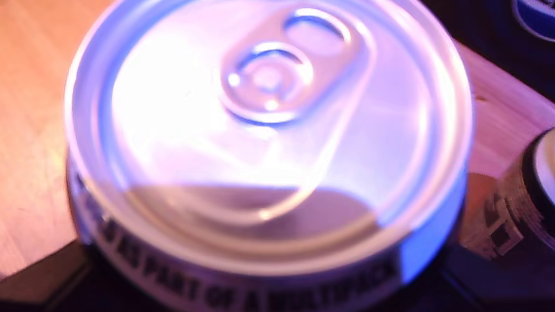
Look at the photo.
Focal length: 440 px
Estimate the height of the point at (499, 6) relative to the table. 49 mm
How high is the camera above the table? 275 mm
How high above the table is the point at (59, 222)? 0 mm
